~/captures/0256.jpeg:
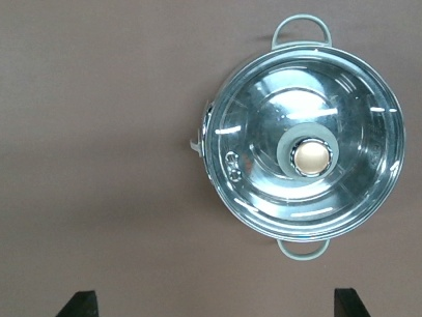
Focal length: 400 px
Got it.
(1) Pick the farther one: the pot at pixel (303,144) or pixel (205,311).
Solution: pixel (205,311)
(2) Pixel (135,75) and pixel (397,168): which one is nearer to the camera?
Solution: pixel (397,168)
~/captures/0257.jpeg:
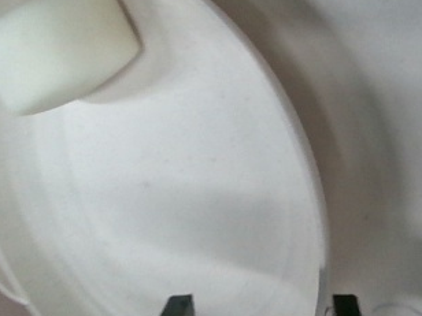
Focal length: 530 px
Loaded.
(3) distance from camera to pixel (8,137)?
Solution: 29.6 cm
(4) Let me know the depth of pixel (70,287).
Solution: 29.6 cm
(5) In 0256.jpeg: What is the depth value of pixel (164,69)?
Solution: 60.0 cm
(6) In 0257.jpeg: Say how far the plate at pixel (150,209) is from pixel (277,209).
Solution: 7.5 cm
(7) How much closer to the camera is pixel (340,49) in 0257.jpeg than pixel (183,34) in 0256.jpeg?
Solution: 41.9 cm
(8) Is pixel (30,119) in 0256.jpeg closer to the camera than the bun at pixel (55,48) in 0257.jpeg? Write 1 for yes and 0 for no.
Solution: 0
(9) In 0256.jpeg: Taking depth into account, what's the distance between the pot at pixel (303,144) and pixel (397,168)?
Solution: 14.3 cm
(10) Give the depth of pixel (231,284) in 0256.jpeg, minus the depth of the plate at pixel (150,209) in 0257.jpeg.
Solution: 41.0 cm
